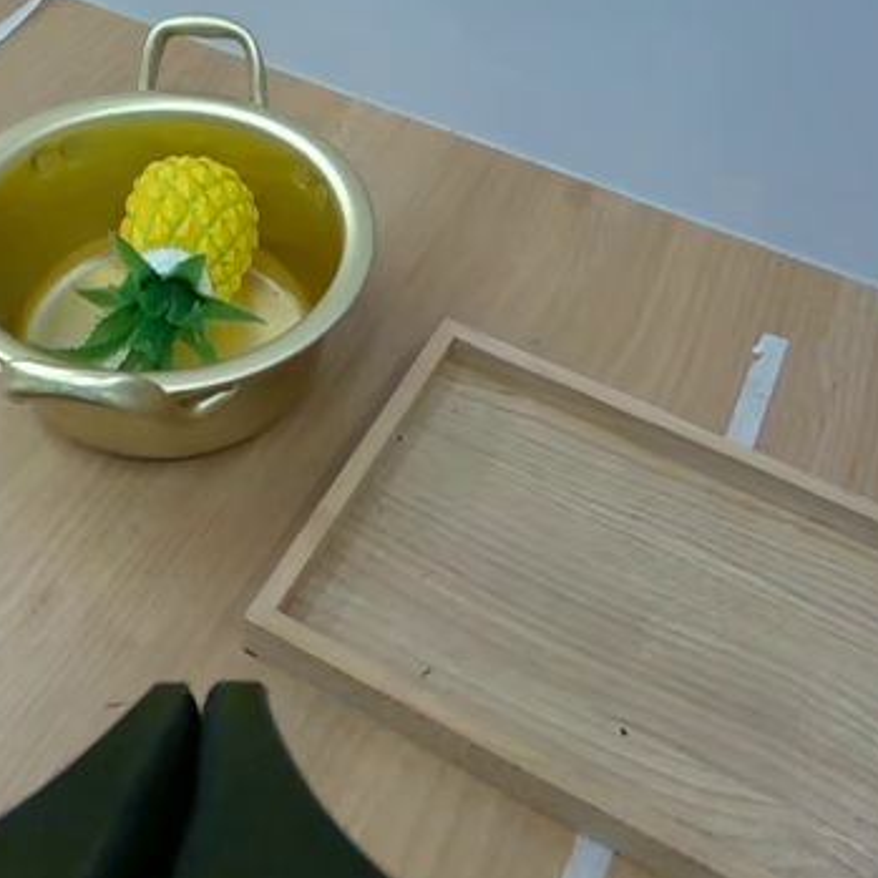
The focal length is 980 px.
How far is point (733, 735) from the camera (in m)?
0.324
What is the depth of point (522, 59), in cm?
46.9
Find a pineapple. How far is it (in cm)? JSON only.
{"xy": [189, 202], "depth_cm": 39.4}
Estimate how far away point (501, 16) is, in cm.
45.7
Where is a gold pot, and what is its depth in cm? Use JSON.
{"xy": [44, 189], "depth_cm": 40.7}
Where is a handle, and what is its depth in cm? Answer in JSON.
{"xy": [184, 26], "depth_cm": 40.9}
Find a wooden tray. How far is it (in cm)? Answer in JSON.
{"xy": [788, 693], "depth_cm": 33.4}
